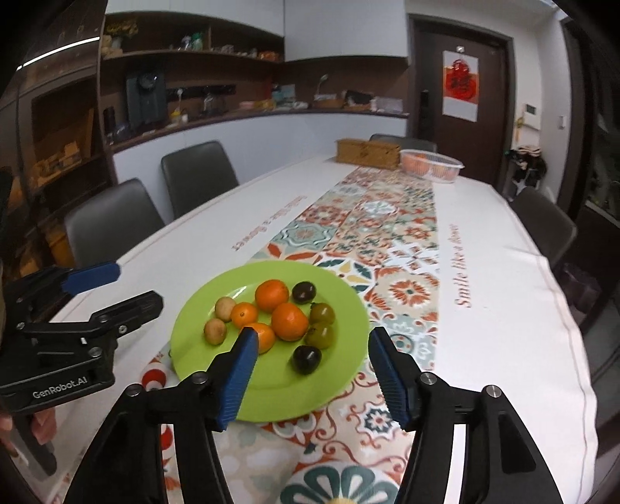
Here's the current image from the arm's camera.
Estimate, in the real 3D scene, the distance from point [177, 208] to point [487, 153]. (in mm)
2485

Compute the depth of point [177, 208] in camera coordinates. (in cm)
91.2

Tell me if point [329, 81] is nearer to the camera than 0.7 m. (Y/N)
N

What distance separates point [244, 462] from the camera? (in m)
0.145

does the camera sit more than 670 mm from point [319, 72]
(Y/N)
Y

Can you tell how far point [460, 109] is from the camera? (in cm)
152.2

